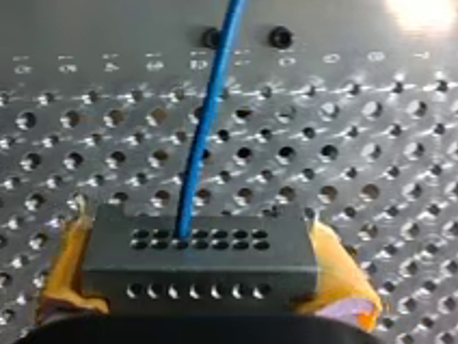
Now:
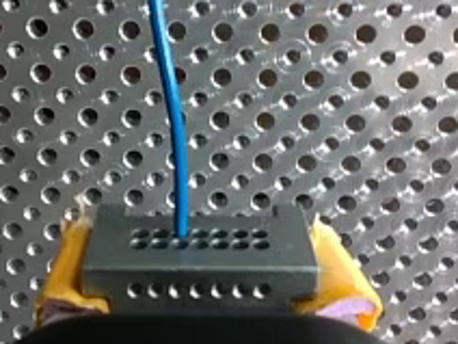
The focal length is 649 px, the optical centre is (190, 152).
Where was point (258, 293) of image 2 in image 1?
moved
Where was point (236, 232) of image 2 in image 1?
on the gripper
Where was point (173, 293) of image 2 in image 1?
moved
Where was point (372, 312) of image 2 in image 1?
on the gripper
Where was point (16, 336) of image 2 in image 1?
out of view
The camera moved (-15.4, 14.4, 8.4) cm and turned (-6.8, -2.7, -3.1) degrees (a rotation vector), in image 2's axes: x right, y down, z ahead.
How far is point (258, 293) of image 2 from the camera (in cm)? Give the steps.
Same point in image 1: it moved, so can't triangulate
Depth by eye ≈ 11.2 cm
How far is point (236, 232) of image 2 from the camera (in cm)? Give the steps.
Same point in image 1: it moves with the camera, so can't triangulate
Depth by eye ≈ 11.8 cm
